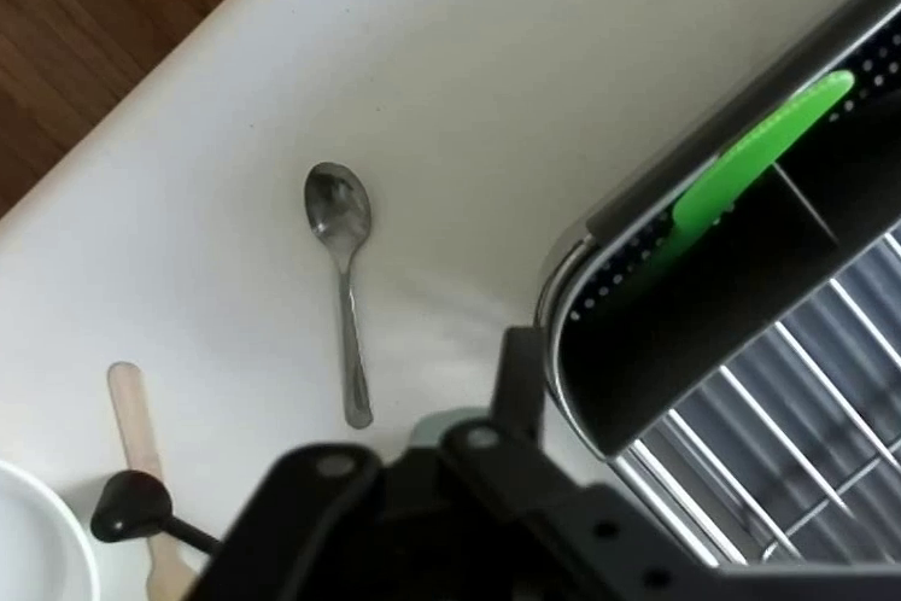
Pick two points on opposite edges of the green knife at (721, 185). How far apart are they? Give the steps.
Actual size ≈ 9.8 cm
Opposite edges: (645, 260), (842, 70)
Size in the image = √((842 - 645)² + (260 - 70)²) = 274 px
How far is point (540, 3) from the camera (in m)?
0.411
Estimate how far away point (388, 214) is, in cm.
42.5
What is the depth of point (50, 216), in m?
0.420
